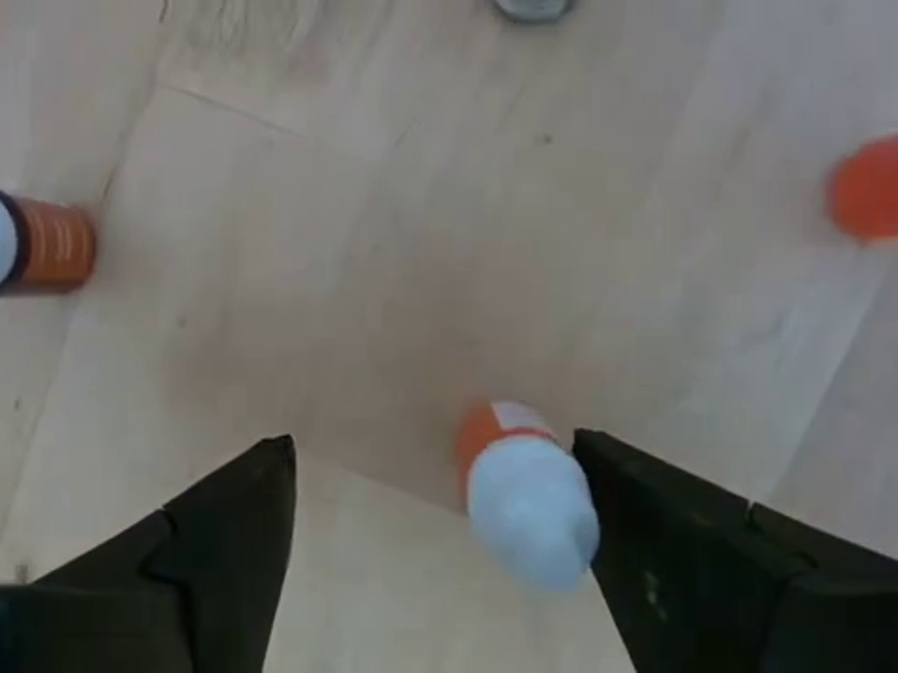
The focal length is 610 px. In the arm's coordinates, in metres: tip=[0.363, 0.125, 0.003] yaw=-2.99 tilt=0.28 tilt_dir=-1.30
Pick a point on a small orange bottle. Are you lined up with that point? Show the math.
Small orange bottle: at (528, 490)
Going straight down, the gripper lands at: (425, 437)
Error right in the image ≈ 0.010 m
Error up in the image ≈ 0.002 m
Image right, in the arm's axes = (cos(yaw), sin(yaw)) = (cos(-2.99), sin(-2.99)) = (-0.989, -0.151)
Image up, in the arm's axes = (-sin(yaw), cos(yaw)) = (0.151, -0.989)
Move = error right * image right + error up * image up = 0.010 * (-0.989, -0.151) + 0.002 * (0.151, -0.989) = (-0.010, -0.003) m
New position = tip + move = (0.363, 0.125) + (-0.010, -0.003) = (0.353, 0.122) m
Length of the move = sqrt((-0.010)^2 + (-0.003)^2) = 0.010 m
Lined up (within 0.02 m)? 0.010 < 0.02, so yes
